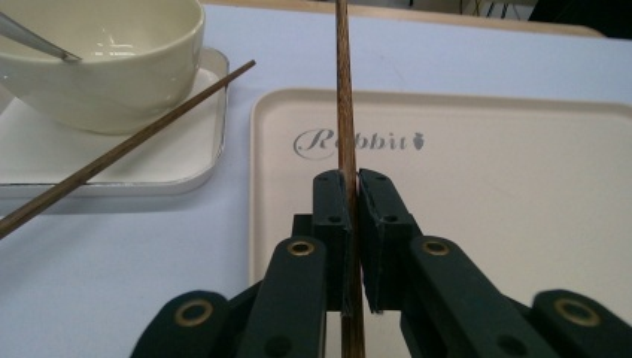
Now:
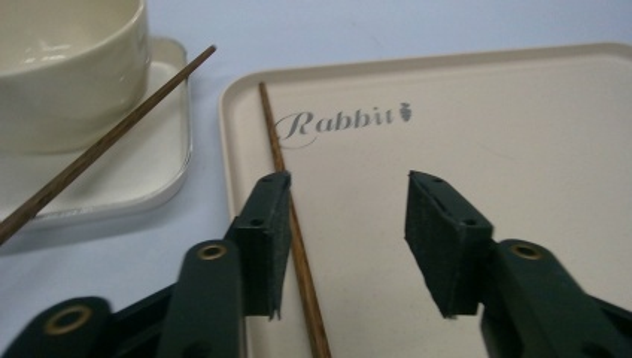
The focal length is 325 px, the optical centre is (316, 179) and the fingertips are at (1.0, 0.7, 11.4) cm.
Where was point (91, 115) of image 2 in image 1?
[142, 106]
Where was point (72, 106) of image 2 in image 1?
[130, 95]
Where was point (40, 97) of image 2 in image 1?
[109, 83]
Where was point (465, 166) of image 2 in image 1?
[467, 197]
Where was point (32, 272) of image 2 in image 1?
[72, 231]
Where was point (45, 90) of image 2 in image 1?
[114, 78]
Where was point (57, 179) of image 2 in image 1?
[108, 154]
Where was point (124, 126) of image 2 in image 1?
[169, 118]
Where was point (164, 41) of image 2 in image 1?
[212, 51]
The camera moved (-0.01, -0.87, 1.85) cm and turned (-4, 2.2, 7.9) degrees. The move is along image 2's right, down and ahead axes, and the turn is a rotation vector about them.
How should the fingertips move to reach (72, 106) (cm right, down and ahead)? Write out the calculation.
Match in image 1: (130, 95)
Lens distortion: small
Corrected for the turn = (130, 95) rotated by (4, -2.2, -7.9) degrees = (98, 97)
Shift in x = 98 - 72 = 26 px
Pixels from centre = 98 - 316 = -218 px
Depth = (focal length * move right - pixels from centre * move ahead) / shift = (325 * (-0.01) - (-218) * 1.85) / 26 = (-3.25 - (-403.3)) / 26 = 400.05 / 26 = 15.4 cm
Right of the camera = (x - centre x) * depth / focal length = (72 - 316) * 15.4 / 325 = -11.6 cm
Down from the camera = (y - centre y) * depth / focal length = (106 - 179) * 15.4 / 325 = -3.5 cm
From the fingertips = (right, down, depth) - fingertips = (-11.6, -3.5, 15.4) - (1.0, 0.7, 11.4) = (-12.6, -4.2, 4.0) cm
Between the fingers? no
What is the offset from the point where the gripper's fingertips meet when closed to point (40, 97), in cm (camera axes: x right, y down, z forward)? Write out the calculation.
Match in image 1: (109, 83)
Lens distortion: small
Corrected for the turn = (109, 83) rotated by (4, -2.2, -7.9) degrees = (73, 87)
Shift in x = 73 - 40 = 33 px
Pixels from centre = 73 - 316 = -243 px
Depth = (focal length * move right - pixels from centre * move ahead) / shift = (325 * (-0.01) - (-243) * 1.85) / 33 = (-3.25 - (-449.55)) / 33 = 446.3 / 33 = 13.5 cm
Right of the camera = (x - centre x) * depth / focal length = (40 - 316) * 13.5 / 325 = -11.5 cm
Down from the camera = (y - centre y) * depth / focal length = (97 - 179) * 13.5 / 325 = -3.4 cm
From the fingertips = (right, down, depth) - fingertips = (-11.5, -3.4, 13.5) - (1.0, 0.7, 11.4) = (-12.5, -4.1, 2.1) cm
Between the fingers? no
